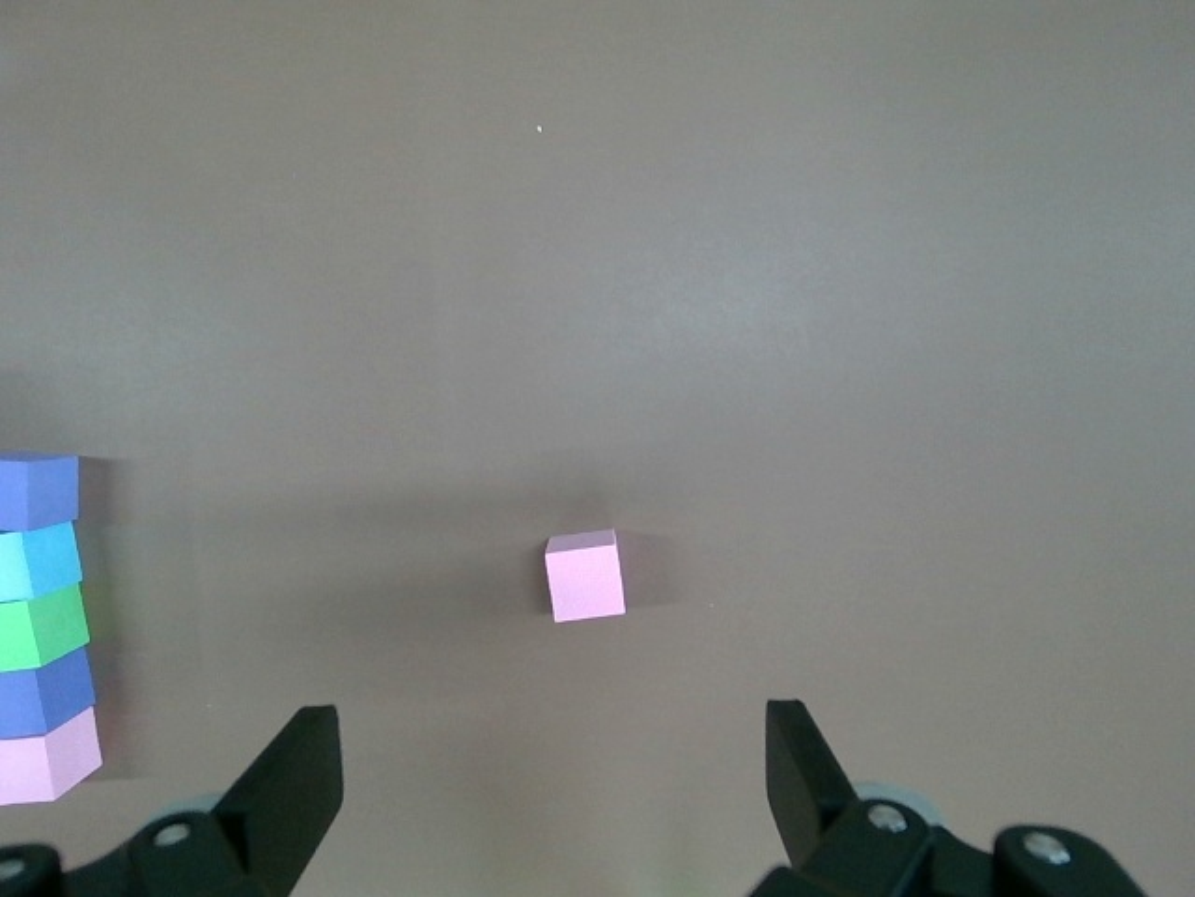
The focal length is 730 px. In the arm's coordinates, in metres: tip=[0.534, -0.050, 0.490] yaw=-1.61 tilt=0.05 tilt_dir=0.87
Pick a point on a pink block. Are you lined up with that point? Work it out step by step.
Pink block: at (583, 559)
Spot straight below the gripper: (606, 471)
Gap right in the picture ≈ -0.018 m
Gap up in the picture ≈ -0.068 m
Picture right, in the arm's axes = (cos(yaw), sin(yaw)) = (cos(-1.61), sin(-1.61)) = (-0.039, -0.999)
Picture up, in the arm's axes = (-sin(yaw), cos(yaw)) = (0.999, -0.039)
Move = gap right · picture right + gap up · picture up = -0.018 · (-0.039, -0.999) + (-0.068) · (0.999, -0.039) = (-0.067, 0.021) m
Goal = tip + move = (0.534, -0.050) + (-0.067, 0.021) = (0.467, -0.029) m
Distance to move = √((-0.067)² + 0.021²) = 0.070 m
Lined up (within 0.02 m)? 0.070 ≥ 0.02, so no
